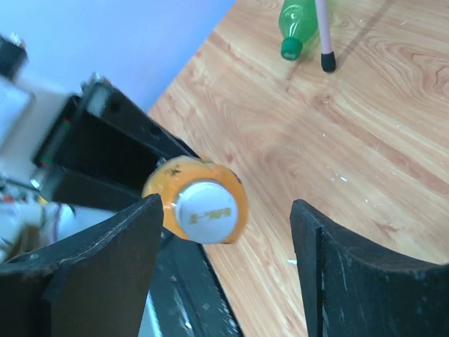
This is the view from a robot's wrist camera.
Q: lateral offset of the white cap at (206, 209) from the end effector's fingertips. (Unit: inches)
left by 0.4 inches

